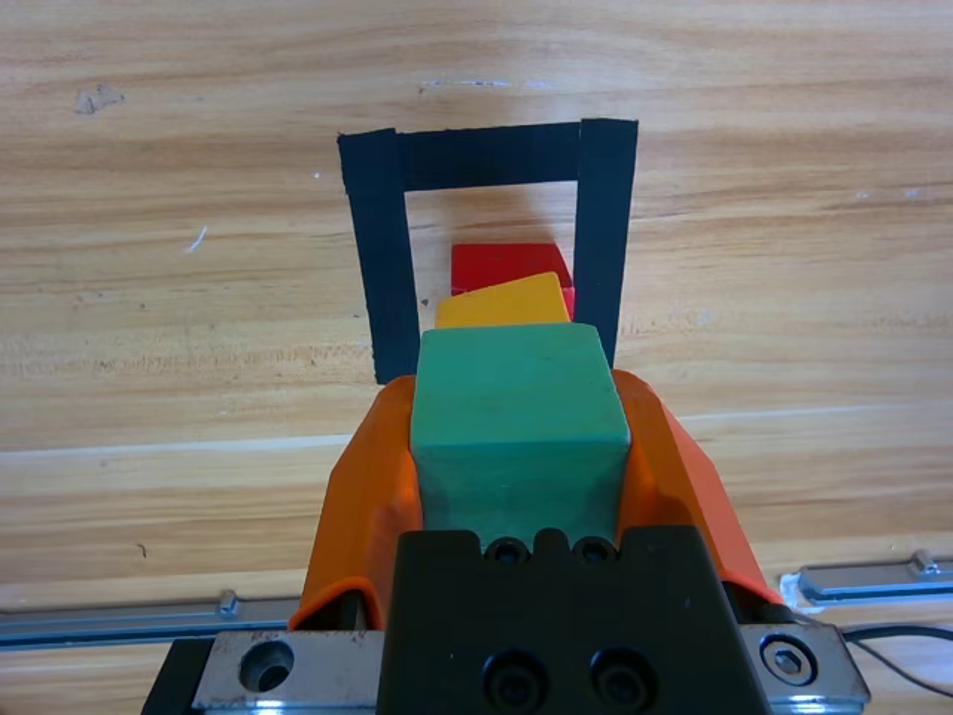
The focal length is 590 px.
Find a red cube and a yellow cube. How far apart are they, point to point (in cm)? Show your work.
Red cube: at (507, 267), depth ~ 20.7 cm
Yellow cube: at (507, 306), depth ~ 17.2 cm
Difference in the image plane ~ 1.7 cm
Depth difference = 20.7 - 17.2 = 3.5 cm
Total distance = sqrt(difference in the image plane**2 + depth difference**2) = sqrt(1.7**2 + 3.5**2) = 3.9 cm
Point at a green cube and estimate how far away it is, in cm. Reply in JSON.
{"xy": [517, 425], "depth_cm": 11.0}
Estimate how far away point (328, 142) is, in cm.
19.9
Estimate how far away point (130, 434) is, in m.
0.264
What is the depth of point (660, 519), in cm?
9.6
